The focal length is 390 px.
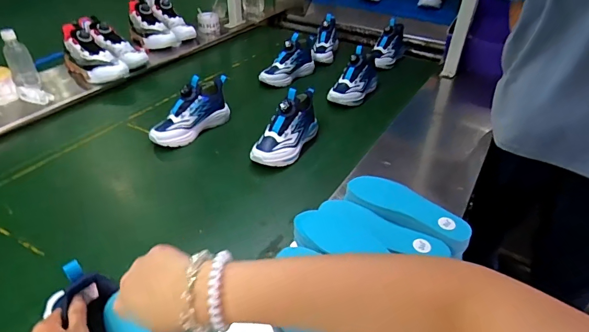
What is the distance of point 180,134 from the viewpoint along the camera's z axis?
0.928 meters

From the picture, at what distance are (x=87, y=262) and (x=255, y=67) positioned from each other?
2.816ft

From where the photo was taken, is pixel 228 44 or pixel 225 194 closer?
pixel 225 194

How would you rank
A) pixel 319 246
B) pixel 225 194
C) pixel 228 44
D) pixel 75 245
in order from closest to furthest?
1. pixel 319 246
2. pixel 75 245
3. pixel 225 194
4. pixel 228 44

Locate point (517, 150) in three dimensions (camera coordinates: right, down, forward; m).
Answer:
(0.456, -0.033, 0.808)

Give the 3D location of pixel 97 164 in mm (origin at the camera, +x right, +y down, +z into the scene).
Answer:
(-440, -3, 879)

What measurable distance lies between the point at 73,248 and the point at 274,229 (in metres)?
0.356

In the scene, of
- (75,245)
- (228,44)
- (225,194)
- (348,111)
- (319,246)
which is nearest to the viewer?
(319,246)

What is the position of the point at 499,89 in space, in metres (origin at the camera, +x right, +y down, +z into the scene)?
(0.446, -0.166, 0.860)

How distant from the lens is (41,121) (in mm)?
1063

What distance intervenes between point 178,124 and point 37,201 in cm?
32.3

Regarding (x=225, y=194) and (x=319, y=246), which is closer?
(x=319, y=246)

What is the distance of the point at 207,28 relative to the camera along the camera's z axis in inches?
57.40

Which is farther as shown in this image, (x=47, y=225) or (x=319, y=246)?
(x=47, y=225)

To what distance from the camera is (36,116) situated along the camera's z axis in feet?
3.359

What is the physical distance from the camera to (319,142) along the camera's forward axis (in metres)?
0.959

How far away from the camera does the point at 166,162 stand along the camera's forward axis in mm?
897

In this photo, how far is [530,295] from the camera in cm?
28.3

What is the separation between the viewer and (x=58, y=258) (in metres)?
0.675

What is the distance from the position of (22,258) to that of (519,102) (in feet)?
3.154

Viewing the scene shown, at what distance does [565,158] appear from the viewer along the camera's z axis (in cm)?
74.5

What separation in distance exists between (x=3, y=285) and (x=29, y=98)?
0.615 metres

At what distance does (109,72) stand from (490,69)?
1.108 meters
